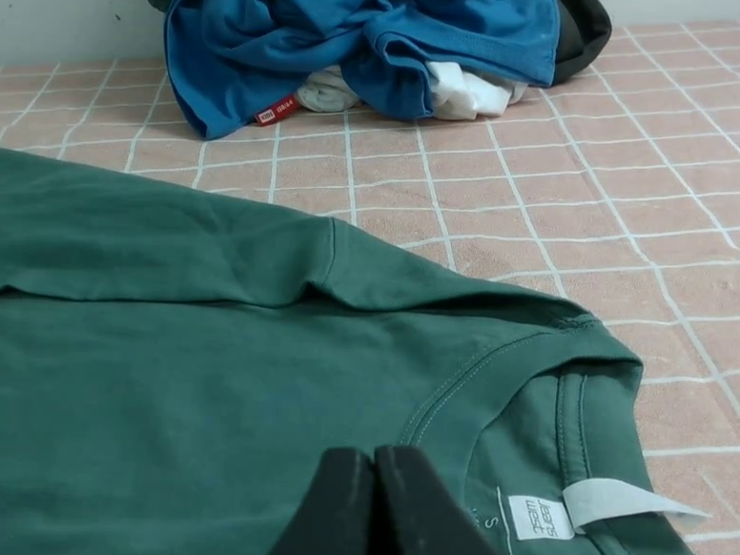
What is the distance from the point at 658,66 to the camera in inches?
25.99

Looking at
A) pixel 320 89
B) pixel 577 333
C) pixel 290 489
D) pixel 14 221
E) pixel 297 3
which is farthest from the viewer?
pixel 320 89

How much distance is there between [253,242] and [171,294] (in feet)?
0.166

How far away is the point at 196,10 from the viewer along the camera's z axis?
58.0 centimetres

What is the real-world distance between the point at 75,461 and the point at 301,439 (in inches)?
3.50

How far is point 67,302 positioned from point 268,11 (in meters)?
0.238

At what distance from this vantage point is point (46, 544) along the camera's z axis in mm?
302

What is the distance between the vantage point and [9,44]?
73.6 centimetres

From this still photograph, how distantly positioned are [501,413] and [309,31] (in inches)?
12.54

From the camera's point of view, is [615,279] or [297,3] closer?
[615,279]

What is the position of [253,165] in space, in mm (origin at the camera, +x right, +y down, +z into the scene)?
(-75, -72, 550)

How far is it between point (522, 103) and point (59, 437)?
1.306 feet

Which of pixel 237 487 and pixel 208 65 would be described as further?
pixel 208 65

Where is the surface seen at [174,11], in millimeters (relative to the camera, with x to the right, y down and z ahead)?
(-132, -179, 581)

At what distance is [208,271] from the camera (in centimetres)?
43.5

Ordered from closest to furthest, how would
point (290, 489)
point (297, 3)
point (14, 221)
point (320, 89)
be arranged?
1. point (290, 489)
2. point (14, 221)
3. point (297, 3)
4. point (320, 89)

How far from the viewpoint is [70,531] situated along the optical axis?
0.306 metres

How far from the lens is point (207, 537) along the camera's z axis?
0.989 ft

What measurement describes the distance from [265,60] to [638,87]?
0.266m

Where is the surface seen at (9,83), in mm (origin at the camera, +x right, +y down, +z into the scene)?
(-292, -157, 695)

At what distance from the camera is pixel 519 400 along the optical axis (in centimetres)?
34.7

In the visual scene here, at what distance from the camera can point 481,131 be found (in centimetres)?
57.7

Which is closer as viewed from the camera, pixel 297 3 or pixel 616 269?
pixel 616 269
